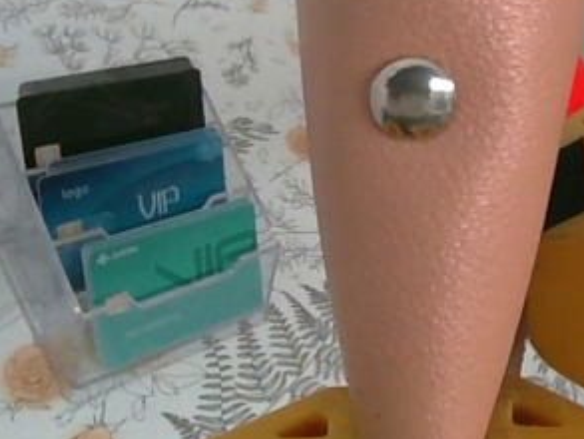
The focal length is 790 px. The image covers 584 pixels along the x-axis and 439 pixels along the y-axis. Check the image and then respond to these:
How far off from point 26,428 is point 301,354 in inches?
5.19

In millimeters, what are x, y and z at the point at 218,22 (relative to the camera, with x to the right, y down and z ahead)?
(-50, -135, 540)

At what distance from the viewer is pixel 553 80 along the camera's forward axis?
62mm

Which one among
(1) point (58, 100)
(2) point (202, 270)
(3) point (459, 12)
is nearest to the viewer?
(3) point (459, 12)

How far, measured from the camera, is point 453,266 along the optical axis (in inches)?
2.48

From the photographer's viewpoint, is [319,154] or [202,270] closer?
[319,154]

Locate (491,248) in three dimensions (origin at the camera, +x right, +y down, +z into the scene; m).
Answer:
(0.016, 0.002, 0.063)

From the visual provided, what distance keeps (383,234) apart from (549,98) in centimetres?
1.8

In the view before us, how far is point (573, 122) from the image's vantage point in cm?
13.3

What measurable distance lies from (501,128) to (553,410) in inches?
1.42

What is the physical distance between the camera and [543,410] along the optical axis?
8.1cm

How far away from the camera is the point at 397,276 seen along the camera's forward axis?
0.064 meters

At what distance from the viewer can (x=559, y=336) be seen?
92mm

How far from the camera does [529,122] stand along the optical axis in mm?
61

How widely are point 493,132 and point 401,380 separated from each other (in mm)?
22

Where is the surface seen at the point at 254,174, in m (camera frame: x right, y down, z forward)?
(-0.021, -0.027, 0.473)

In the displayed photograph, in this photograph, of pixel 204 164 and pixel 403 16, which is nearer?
pixel 403 16

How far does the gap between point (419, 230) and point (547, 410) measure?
0.032m

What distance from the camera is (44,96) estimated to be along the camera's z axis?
1.157 ft

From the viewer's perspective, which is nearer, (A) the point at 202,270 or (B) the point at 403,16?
(B) the point at 403,16

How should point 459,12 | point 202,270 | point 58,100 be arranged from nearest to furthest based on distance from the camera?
point 459,12 < point 58,100 < point 202,270

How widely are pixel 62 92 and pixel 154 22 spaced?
17.4 centimetres

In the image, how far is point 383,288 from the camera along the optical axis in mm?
65
